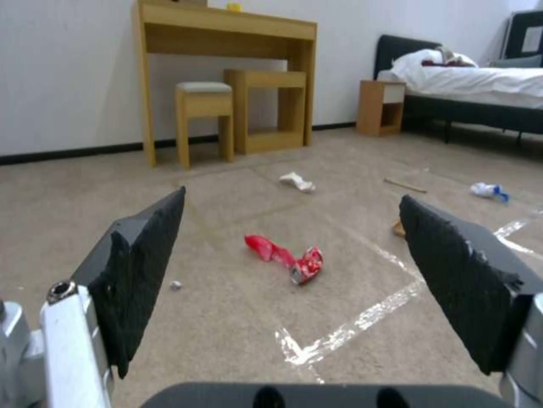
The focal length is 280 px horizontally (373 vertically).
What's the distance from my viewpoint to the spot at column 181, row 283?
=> 87 centimeters.
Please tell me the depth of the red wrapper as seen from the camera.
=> 97 centimeters.
